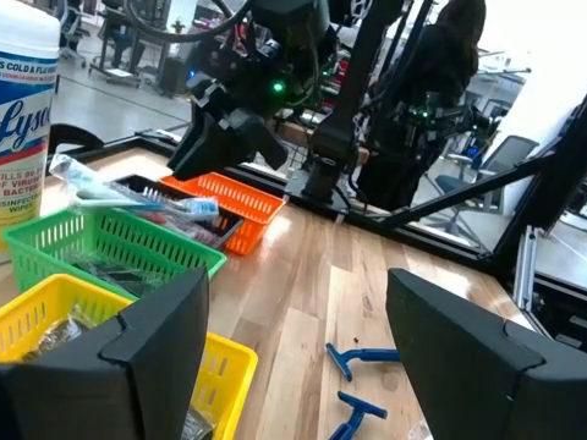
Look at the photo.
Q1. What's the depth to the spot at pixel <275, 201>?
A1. 23.4 inches

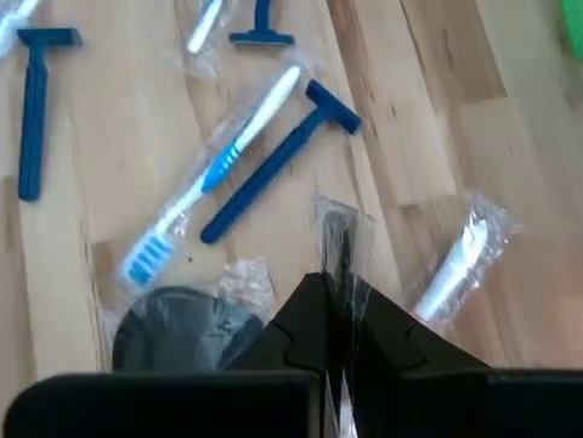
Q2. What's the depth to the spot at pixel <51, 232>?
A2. 9.8 inches

